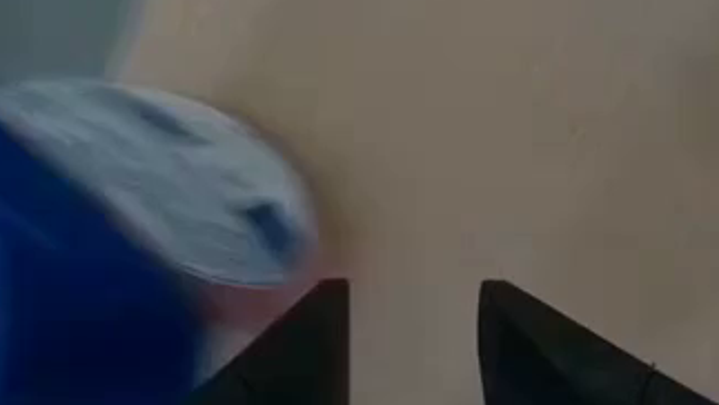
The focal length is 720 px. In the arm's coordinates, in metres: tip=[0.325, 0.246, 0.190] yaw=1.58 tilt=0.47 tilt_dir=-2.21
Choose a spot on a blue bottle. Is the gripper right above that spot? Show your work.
Blue bottle: pixel (154, 341)
Spot straight below the gripper: (494, 265)
Offset right in the picture ≈ -0.038 m
Offset up in the picture ≈ -0.004 m
Picture right, in the arm's axes = (cos(yaw), sin(yaw)) = (cos(1.58), sin(1.58)) = (-0.009, 1.000)
Picture up, in the arm's axes = (-sin(yaw), cos(yaw)) = (-1.000, -0.009)
Move = offset right × picture right + offset up × picture up = -0.038 × (-0.009, 1.000) + (-0.004) × (-1.000, -0.009) = (0.004, -0.038) m
Target = tip + move = (0.325, 0.246) + (0.004, -0.038) = (0.329, 0.208) m
Length of the move = √(0.004² + (-0.038)²) = 0.038 m
Lined up (within 0.02 m)? 0.038 ≥ 0.02, so no
